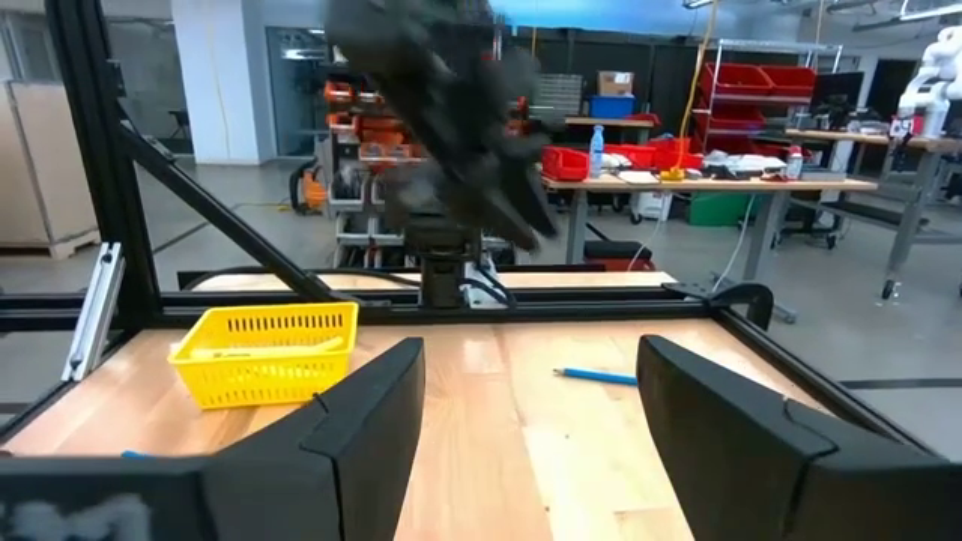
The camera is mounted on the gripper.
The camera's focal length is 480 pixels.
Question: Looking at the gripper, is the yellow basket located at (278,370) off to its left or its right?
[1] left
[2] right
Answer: 1

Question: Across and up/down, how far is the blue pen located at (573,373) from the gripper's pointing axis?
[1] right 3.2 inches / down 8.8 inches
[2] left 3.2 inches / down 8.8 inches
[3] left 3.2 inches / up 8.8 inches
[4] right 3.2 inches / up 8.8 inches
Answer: 1

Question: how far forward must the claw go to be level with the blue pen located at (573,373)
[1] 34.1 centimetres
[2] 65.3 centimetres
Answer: 1

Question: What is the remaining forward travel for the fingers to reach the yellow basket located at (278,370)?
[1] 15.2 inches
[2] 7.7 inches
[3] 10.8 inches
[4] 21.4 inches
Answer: 3

